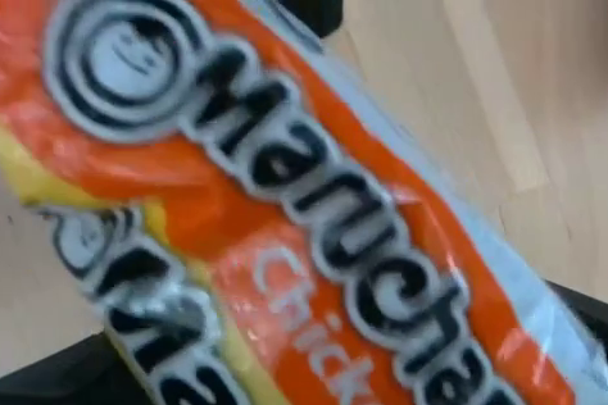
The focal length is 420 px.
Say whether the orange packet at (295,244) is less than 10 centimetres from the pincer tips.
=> yes
